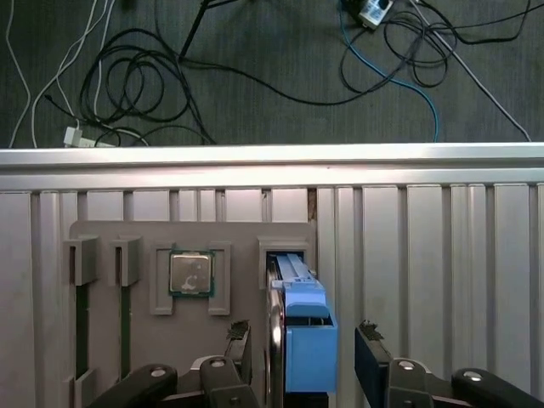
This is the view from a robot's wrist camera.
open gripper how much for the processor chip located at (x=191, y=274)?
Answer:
Around 0.035m.
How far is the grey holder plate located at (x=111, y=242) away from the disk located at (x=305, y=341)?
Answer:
Around 0.188m.
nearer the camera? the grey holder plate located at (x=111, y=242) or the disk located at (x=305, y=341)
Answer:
The disk.
